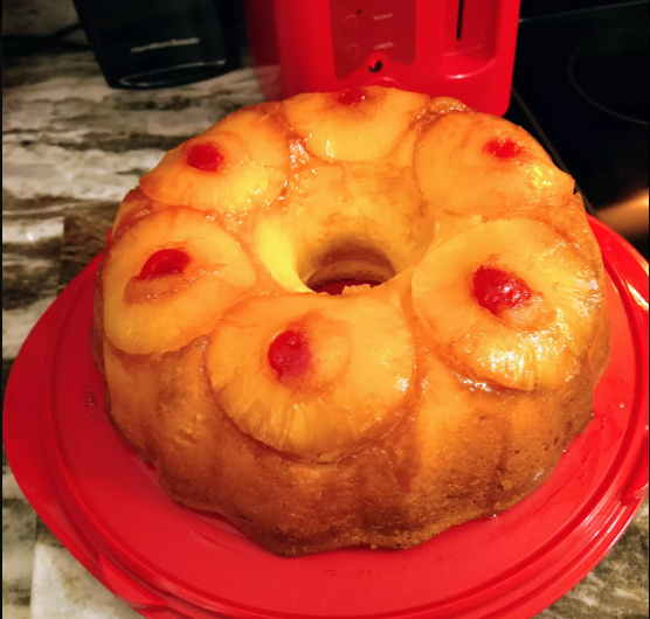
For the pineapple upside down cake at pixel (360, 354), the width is 23.7cm.
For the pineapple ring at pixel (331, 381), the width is 9.0cm.
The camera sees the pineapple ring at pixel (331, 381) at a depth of 40.6cm.
